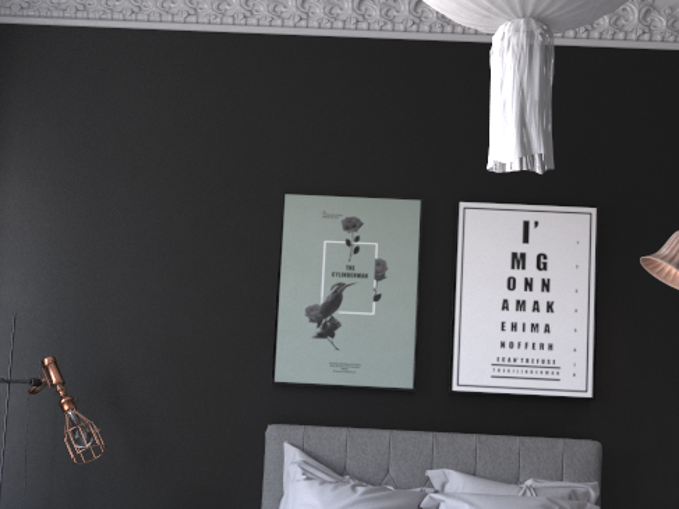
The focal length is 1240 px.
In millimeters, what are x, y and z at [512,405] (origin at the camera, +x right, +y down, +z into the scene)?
(944, 824, 6739)

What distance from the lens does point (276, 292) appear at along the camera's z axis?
268 inches

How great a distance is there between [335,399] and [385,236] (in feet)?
3.10

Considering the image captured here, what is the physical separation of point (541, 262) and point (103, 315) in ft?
8.02

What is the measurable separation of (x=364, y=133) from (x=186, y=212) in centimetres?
110

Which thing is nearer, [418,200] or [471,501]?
[471,501]

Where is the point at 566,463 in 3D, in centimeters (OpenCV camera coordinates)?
(120, 111, 652)

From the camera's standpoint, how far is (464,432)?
6715mm

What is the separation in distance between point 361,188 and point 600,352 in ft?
5.24

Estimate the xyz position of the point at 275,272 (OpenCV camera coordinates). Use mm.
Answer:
(-358, 103, 6888)

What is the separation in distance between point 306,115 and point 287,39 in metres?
0.46

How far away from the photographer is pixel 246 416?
6746mm

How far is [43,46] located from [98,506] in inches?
104

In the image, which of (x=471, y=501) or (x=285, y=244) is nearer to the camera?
(x=471, y=501)

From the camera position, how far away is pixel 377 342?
6.76m

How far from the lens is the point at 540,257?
6.83 meters

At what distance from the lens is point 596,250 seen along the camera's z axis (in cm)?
683

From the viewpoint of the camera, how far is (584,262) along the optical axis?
682cm

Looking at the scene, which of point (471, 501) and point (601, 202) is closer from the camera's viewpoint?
point (471, 501)

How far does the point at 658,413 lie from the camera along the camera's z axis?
6721mm

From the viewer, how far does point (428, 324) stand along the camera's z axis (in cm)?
683
